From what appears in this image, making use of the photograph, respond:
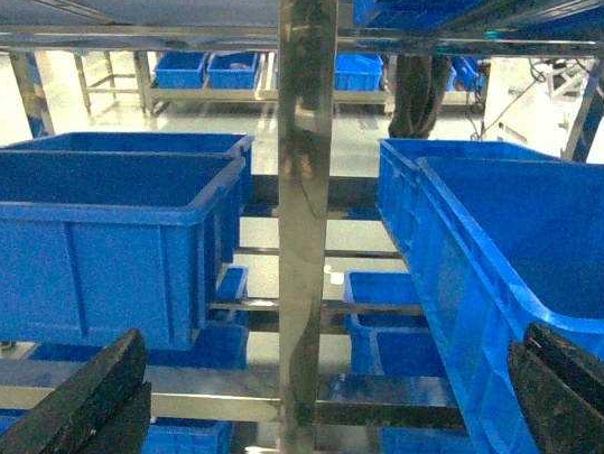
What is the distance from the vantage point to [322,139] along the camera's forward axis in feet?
1.05

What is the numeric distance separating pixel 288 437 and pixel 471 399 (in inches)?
8.02

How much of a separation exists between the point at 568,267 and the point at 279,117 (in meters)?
0.60

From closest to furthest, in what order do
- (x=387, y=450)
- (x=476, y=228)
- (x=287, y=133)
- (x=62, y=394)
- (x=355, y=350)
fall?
(x=62, y=394) → (x=287, y=133) → (x=476, y=228) → (x=387, y=450) → (x=355, y=350)

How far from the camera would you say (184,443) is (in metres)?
0.71

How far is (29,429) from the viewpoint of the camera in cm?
6.8

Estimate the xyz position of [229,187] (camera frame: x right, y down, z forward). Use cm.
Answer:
(-9.6, -5.1, 59.6)

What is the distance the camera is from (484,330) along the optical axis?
38.0cm

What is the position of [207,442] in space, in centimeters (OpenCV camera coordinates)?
(-14.8, 34.0, 70.7)

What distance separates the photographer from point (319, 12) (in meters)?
0.28

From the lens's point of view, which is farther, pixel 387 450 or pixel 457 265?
pixel 387 450

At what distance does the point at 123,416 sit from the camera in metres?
0.09

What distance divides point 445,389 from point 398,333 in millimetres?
514

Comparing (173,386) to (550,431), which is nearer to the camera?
(550,431)

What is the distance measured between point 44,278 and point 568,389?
514mm

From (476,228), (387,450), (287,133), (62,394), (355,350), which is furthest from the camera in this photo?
(355,350)

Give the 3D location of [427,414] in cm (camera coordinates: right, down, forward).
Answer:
(12.9, 19.3, 46.5)

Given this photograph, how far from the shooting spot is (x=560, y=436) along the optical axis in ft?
0.29

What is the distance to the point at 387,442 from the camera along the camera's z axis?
0.75 metres

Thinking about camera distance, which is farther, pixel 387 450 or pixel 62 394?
pixel 387 450

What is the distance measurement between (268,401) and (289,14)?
36.4 cm

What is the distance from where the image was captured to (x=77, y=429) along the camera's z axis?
72mm

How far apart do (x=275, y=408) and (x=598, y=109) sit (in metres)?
0.97
